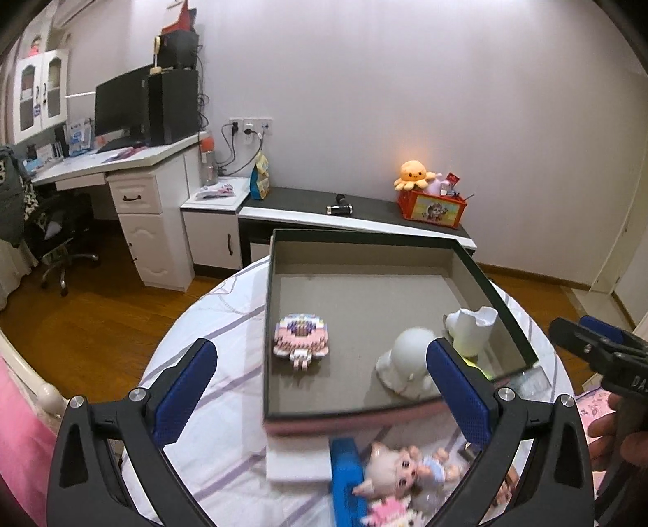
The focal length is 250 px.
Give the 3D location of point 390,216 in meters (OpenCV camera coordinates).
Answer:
(0.336, -0.235, 1.237)

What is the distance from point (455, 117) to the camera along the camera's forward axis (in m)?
1.07

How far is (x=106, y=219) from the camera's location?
5.022 ft

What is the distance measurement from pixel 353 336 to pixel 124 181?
111.2 centimetres

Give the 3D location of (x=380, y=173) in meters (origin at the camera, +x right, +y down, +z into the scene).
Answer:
(0.311, -0.494, 1.314)

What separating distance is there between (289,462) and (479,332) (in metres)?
0.23

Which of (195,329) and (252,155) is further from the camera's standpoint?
(252,155)

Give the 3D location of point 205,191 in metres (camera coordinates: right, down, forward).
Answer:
(-0.595, -0.365, 1.143)

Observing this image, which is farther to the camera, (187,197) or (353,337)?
(187,197)

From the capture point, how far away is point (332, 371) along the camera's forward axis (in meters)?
0.23

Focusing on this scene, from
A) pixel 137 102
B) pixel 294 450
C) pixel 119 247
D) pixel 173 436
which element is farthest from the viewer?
pixel 119 247

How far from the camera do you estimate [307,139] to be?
1.22 metres

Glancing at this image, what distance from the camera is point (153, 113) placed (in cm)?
80.3

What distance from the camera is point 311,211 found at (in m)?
1.18

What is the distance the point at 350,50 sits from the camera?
0.92 metres

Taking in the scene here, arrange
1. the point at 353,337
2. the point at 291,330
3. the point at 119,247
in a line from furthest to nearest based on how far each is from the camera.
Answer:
the point at 119,247 > the point at 353,337 > the point at 291,330

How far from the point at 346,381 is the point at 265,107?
132.1cm

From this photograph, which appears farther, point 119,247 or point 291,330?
point 119,247

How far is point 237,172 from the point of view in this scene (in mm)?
1324

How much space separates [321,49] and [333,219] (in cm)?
88.1

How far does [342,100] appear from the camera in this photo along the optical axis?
1.08 metres

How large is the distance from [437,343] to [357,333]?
7.11 inches

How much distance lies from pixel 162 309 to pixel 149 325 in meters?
0.12
